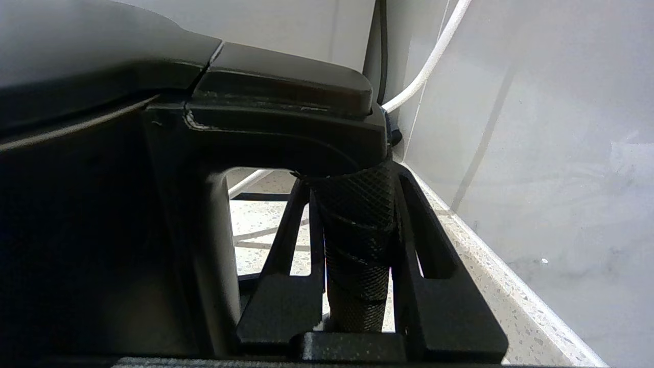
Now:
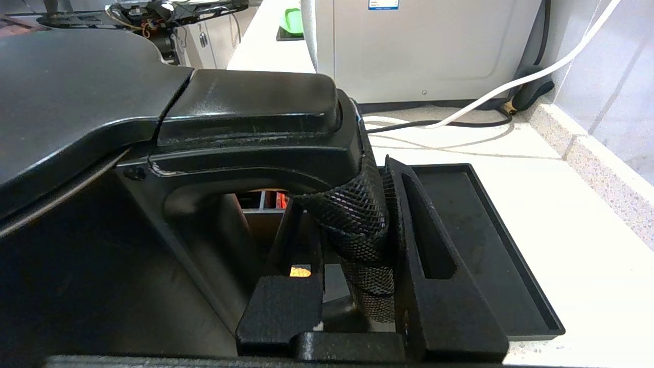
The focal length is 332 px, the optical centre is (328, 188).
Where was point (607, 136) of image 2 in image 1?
[477, 217]
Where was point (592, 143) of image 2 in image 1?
[459, 227]
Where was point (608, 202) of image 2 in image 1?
hidden
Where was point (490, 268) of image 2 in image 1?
out of view
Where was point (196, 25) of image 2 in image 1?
out of view
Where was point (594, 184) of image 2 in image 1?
hidden
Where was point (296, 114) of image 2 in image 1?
moved
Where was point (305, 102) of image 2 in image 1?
moved
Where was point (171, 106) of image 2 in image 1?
on the gripper
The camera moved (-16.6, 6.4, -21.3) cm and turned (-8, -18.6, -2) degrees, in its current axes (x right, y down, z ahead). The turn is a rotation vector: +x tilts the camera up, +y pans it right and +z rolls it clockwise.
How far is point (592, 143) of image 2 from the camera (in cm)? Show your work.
In image 1: (459, 227)
Lens distortion: small
Corrected for the turn = (459, 227) rotated by (8, 18.6, 2) degrees = (605, 191)
Shift in y = 191 - 143 = 48 px
Pixels from centre = 191 - 188 = 3 px
Depth = (focal length * move down - pixels from centre * move ahead) / shift = (332 * 6.4 - 3 * (-21.3)) / 48 = (2124.8 - (-63.9)) / 48 = 2188.7 / 48 = 45.6 cm
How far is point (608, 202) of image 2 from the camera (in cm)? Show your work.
In image 1: hidden, so can't triangulate
Estimated depth ≈ 41.5 cm
